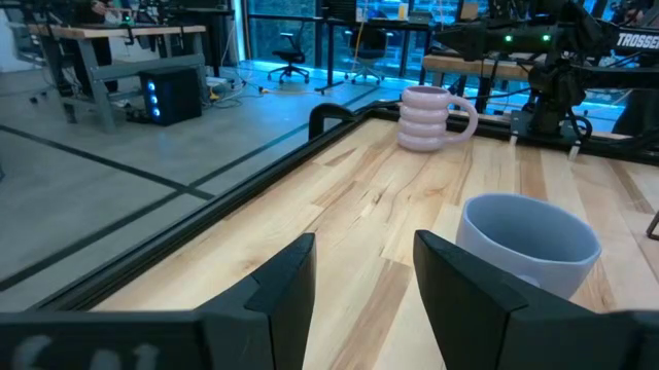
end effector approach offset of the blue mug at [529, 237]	14.1 centimetres
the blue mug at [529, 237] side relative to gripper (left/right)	right
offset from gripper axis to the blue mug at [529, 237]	right: 14.8 centimetres, then down: 7.3 centimetres
